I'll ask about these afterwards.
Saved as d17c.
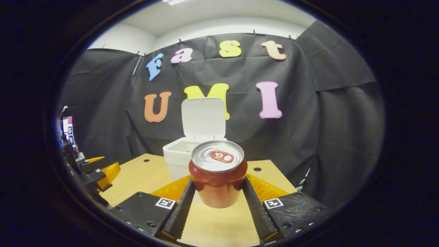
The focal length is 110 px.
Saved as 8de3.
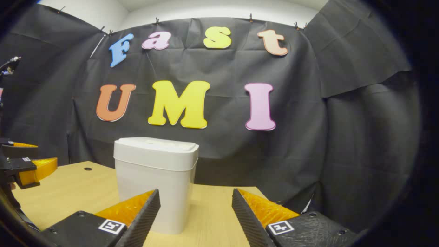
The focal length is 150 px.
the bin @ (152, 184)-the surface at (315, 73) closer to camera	the bin @ (152, 184)
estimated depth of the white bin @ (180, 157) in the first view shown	294 mm
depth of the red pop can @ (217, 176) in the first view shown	91 mm
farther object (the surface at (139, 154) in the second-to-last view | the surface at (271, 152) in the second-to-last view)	the surface at (139, 154) in the second-to-last view
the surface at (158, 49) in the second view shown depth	881 mm
